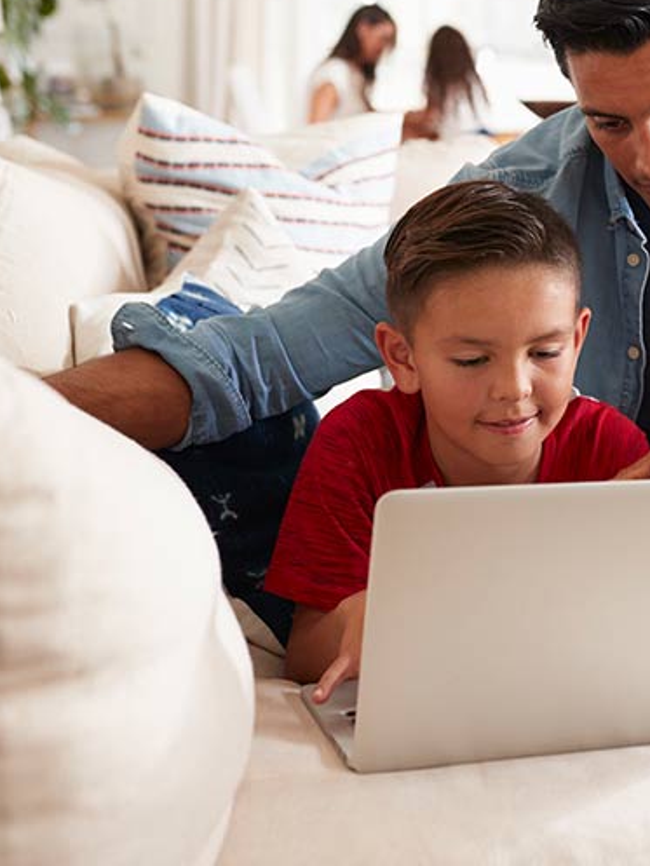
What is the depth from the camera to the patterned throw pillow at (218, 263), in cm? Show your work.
Opposite edges: (74, 361), (282, 224)
True size across the line of sight: about 33.0 cm
Size in the image = sqrt((282 - 74)^2 + (361 - 224)^2) = 249 px
Focal length: about 1500 px
Depth = focal length * true size / size in the image = 1500 * 33.0 / 249 = 198.8 cm
